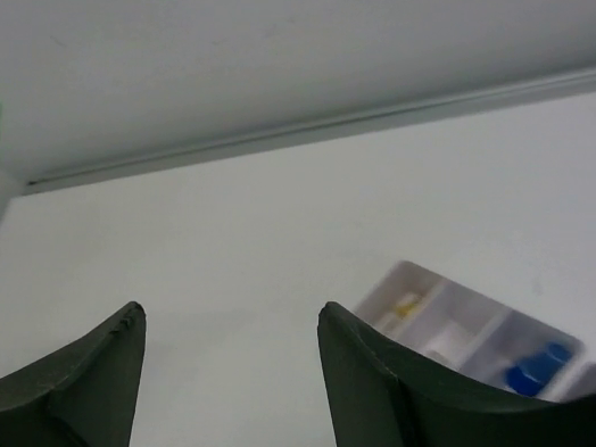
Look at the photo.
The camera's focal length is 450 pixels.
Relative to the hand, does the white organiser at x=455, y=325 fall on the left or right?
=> Right
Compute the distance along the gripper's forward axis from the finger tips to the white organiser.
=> 3.4 inches
